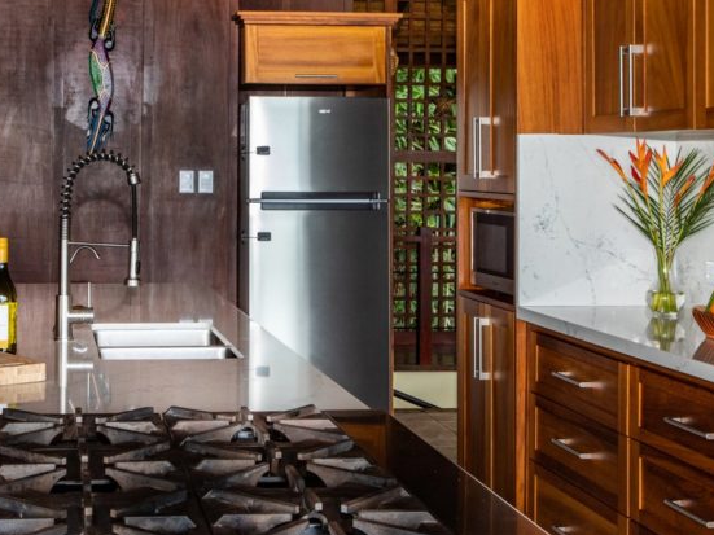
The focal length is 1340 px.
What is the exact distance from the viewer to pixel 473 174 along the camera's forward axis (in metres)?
4.52

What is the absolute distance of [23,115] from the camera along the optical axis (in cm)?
601

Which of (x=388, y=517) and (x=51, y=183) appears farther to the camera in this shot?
(x=51, y=183)

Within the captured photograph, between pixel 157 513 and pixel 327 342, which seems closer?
pixel 157 513

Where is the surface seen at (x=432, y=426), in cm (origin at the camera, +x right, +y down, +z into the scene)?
(40, 85, 712)

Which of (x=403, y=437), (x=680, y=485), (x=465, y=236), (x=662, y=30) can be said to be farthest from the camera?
(x=465, y=236)

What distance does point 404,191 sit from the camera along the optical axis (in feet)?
31.6

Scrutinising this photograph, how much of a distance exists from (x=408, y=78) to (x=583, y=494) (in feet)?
19.7

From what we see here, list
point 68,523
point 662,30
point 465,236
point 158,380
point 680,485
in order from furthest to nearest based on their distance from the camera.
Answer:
point 465,236
point 662,30
point 680,485
point 158,380
point 68,523

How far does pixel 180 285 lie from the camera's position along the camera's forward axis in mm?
5242

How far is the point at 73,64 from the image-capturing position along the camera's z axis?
6.03m

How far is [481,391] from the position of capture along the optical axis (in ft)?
14.5

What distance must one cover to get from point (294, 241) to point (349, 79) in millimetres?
766

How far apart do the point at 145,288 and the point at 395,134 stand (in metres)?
4.72

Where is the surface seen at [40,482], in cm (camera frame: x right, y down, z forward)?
(-36, 24, 152)

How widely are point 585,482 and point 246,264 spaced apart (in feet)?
8.58

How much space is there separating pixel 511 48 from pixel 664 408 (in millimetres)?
1459

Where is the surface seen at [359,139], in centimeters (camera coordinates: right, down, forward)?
(1, -56, 592)

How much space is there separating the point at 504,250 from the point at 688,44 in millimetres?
1085

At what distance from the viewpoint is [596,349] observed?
3.50 meters

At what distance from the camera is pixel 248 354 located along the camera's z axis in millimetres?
2891

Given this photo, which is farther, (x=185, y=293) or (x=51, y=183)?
(x=51, y=183)

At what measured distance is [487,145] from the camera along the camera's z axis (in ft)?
14.4
